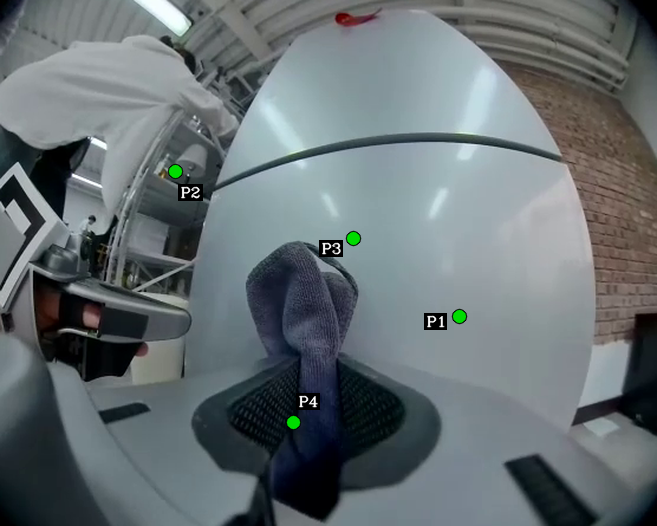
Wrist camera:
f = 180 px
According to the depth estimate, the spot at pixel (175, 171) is 1024 mm from the camera.
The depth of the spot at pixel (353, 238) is 159 mm.
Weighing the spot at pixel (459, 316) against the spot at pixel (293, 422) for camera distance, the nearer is the spot at pixel (293, 422).
